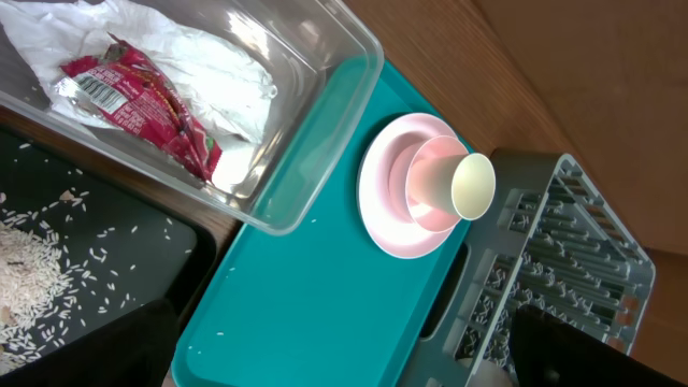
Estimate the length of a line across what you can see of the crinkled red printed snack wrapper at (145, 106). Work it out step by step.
Physical size ≈ 5.1 cm
Endpoints: (130, 132), (164, 75)
Apparent size = √((164 − 130)² + (132 − 75)²) = 66 px
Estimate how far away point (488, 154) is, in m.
0.553
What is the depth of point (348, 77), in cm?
33.9
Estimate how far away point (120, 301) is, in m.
0.306
